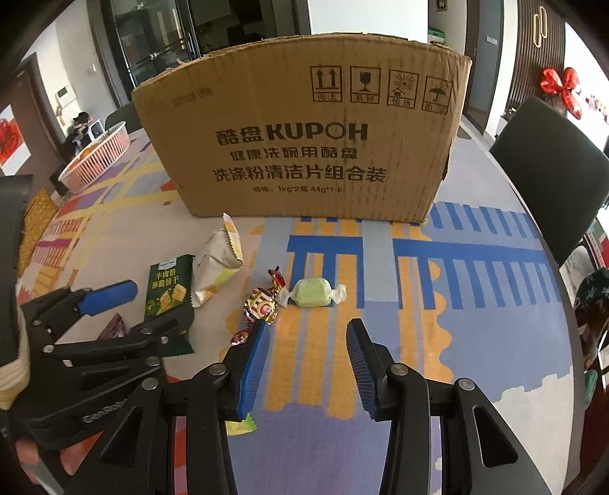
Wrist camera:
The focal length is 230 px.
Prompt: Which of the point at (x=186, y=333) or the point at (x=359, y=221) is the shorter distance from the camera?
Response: the point at (x=186, y=333)

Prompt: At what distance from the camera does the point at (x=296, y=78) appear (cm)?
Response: 10.2 cm

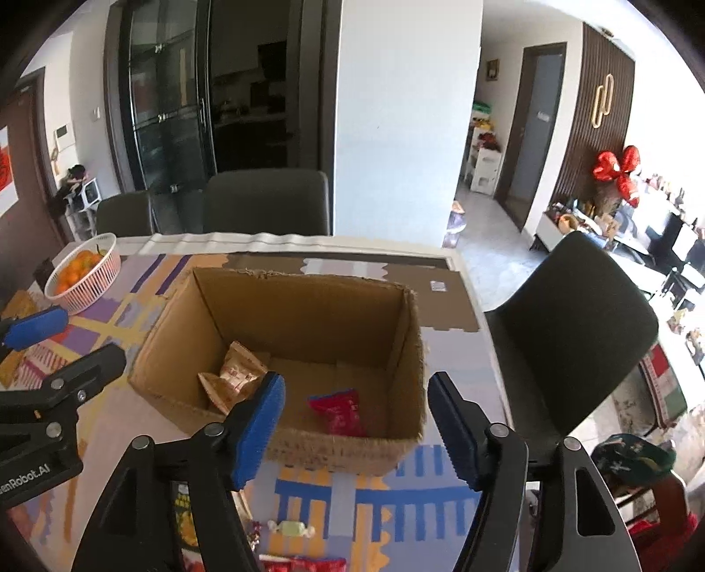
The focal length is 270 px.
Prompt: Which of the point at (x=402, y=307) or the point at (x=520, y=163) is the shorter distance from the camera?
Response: the point at (x=402, y=307)

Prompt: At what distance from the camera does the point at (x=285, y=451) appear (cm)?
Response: 19.6 cm

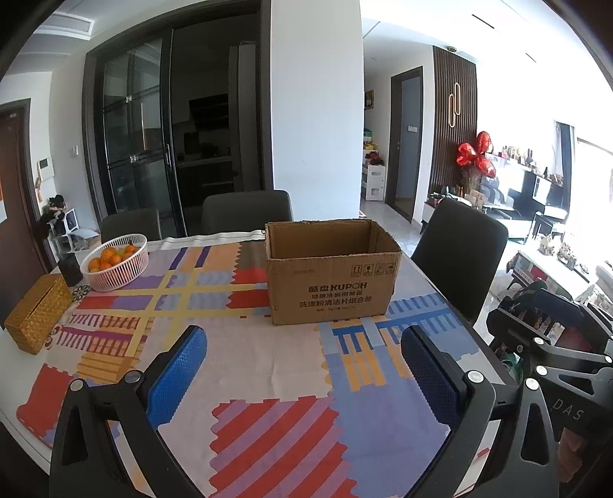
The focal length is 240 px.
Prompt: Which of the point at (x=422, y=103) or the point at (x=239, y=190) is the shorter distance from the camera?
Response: the point at (x=239, y=190)

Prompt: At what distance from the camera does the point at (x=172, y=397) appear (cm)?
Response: 7.2 cm

